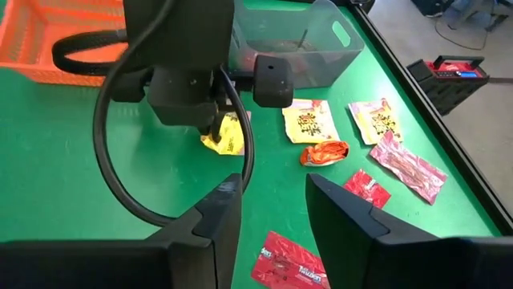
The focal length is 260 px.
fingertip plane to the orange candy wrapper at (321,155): 0.22 m.
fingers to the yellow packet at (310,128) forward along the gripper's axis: 0.27 m.
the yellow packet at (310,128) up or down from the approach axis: Down.
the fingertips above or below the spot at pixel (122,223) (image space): Above.
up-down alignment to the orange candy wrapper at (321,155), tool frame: Down 0.08 m.
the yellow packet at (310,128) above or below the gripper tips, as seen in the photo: Above.
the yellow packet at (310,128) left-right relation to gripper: Right.
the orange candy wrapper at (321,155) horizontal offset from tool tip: Right 0.08 m.
